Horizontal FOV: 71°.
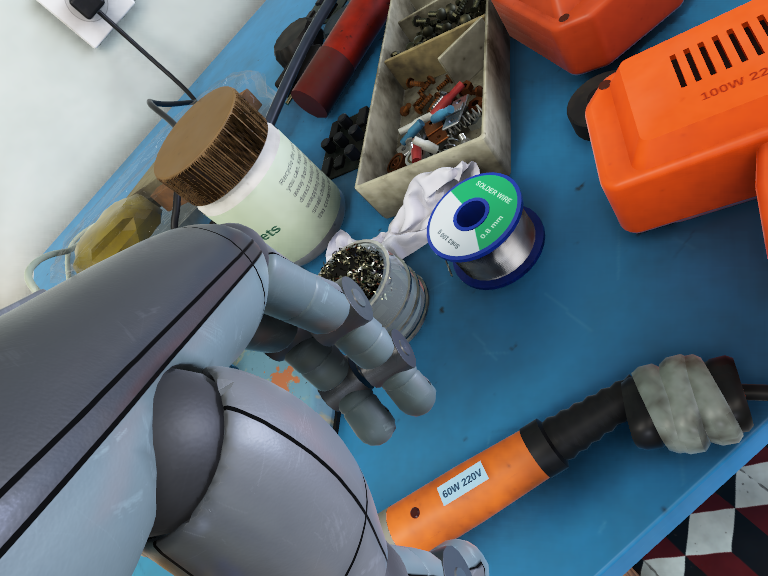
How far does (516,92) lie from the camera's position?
0.36 m

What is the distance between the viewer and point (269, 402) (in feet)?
0.30

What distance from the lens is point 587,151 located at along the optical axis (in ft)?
0.99

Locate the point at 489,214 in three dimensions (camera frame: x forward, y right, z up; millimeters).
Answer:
(275, 54, 37)

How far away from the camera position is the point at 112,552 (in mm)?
65

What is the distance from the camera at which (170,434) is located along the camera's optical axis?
80 millimetres

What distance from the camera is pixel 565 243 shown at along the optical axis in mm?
279

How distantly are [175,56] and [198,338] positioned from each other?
0.82 m

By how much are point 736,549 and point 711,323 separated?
2.456ft

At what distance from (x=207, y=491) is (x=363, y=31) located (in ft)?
1.60

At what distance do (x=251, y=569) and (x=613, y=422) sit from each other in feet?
0.53

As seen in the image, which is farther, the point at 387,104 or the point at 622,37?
the point at 387,104

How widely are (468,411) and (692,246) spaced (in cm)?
12.6

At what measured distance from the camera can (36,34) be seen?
0.70m

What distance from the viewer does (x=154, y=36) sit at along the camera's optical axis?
76.6 centimetres

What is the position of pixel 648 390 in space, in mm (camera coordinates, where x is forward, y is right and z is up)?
(194, 95, -37)

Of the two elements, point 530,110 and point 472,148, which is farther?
point 530,110

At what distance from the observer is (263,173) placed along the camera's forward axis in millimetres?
347

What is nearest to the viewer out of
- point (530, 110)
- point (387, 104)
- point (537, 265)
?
point (537, 265)

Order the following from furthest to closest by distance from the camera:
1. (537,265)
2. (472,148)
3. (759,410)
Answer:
(472,148)
(537,265)
(759,410)

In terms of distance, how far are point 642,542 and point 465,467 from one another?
0.07 metres

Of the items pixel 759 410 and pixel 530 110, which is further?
pixel 530 110

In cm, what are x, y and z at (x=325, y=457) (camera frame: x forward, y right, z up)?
(9.5, -1.0, -3.0)
